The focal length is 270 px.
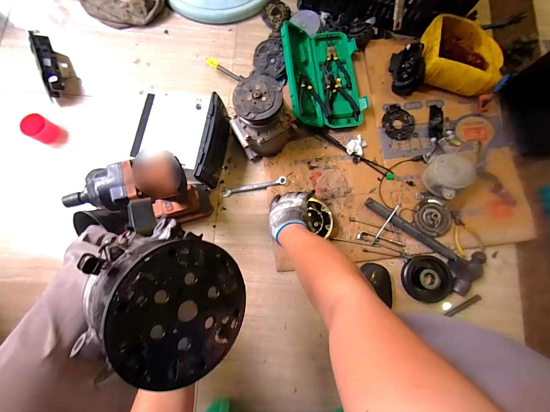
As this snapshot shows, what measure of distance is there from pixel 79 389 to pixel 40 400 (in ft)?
0.110

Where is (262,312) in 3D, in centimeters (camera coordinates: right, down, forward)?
(-3.0, 26.7, 66.5)

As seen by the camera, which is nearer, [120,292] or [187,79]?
[120,292]

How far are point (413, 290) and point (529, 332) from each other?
0.408 meters

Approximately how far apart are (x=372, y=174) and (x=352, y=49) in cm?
35.7

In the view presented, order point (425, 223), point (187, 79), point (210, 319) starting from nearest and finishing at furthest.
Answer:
point (210, 319), point (425, 223), point (187, 79)

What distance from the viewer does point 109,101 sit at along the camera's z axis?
2.525 feet

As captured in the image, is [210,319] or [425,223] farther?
[425,223]

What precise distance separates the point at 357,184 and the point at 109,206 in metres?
0.568

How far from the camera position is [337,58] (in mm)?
761

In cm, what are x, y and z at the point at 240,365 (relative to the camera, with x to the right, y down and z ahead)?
(-8.4, 38.5, 64.2)

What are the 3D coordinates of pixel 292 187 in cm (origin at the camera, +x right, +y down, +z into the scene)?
(4.7, -5.0, 70.9)

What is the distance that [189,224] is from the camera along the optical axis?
0.689 meters

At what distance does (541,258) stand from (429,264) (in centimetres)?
31.7

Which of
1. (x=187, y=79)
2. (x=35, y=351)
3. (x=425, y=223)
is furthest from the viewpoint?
(x=187, y=79)

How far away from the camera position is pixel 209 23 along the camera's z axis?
81.6cm

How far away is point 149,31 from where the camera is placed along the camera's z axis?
805mm

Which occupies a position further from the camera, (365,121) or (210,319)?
(365,121)

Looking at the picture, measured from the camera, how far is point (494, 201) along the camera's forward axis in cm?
68.5

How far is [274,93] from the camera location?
550 mm

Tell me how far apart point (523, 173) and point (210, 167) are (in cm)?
88.7

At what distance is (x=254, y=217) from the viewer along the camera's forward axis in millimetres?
698

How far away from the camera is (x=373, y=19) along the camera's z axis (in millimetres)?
785
